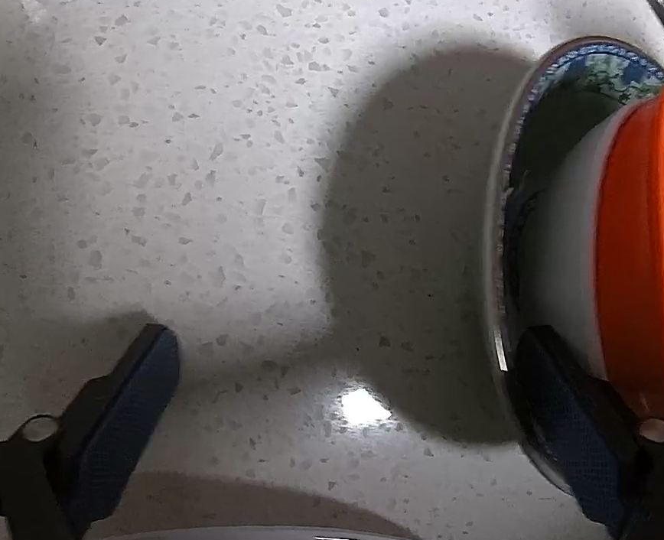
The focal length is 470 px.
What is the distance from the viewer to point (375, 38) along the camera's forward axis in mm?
148

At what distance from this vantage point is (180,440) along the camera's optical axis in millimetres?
120

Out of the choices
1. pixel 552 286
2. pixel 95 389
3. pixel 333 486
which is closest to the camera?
pixel 95 389

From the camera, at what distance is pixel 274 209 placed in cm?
13.2

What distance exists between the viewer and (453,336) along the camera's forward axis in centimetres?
15.1

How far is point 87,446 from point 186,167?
8.0 cm

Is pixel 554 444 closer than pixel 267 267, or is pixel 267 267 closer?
pixel 554 444

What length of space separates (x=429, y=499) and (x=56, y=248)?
139 mm

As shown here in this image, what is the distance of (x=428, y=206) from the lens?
0.151 metres

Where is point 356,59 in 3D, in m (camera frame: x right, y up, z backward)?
(0.008, 0.069, -0.145)

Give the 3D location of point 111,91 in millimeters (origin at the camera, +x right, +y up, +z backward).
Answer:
(-64, 49, -117)

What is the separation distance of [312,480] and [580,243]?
0.099 m

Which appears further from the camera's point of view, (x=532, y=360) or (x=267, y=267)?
(x=267, y=267)

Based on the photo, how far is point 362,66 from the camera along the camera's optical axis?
0.145 meters

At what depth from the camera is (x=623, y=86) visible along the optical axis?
137 millimetres

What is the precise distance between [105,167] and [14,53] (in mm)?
49

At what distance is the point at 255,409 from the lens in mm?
128

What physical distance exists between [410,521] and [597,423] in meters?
0.093

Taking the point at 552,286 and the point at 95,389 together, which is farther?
the point at 552,286

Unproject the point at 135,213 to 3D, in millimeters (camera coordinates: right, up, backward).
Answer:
(-53, 14, -119)

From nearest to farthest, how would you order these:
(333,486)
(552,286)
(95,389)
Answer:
(95,389), (552,286), (333,486)

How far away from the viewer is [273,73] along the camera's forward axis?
0.134 m

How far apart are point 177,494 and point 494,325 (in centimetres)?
9.6
